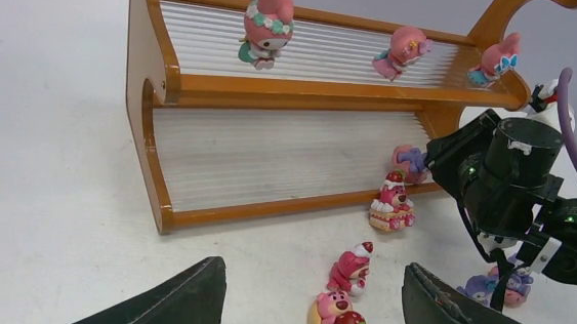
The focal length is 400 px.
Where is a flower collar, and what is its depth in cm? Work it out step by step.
Pixel: (260, 18)
Edges: (247, 8), (289, 31)
Span in pixels = √((289 − 247)² + (31 − 8)²) = 48 px
Physical span ≈ 3.8 cm
Distance from the camera = focal length × physical span ÷ span in pixels = 400 × 3.8 ÷ 48 = 31.7 cm
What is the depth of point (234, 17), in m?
0.40
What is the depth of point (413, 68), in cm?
50.0
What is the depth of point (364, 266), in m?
0.43
